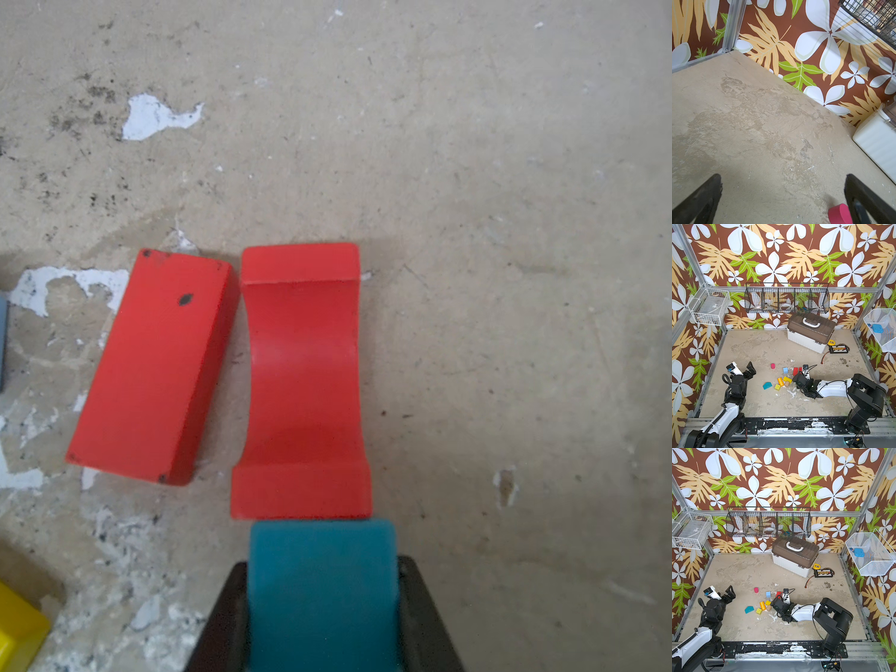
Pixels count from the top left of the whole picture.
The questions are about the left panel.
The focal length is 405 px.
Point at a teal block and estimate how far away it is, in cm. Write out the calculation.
Pixel: (321, 611)
Edge pixels: (249, 611), (398, 611)
Size in the image = 398 - 249 = 149 px
Real size ~ 2.9 cm
Distance from the camera = focal length * real size / size in the image = 405 * 2.9 / 149 = 7.9 cm
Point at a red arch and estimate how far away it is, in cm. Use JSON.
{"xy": [301, 379], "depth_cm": 11.0}
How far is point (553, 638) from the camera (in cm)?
9.9
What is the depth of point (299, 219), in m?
0.137
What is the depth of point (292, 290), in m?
0.106
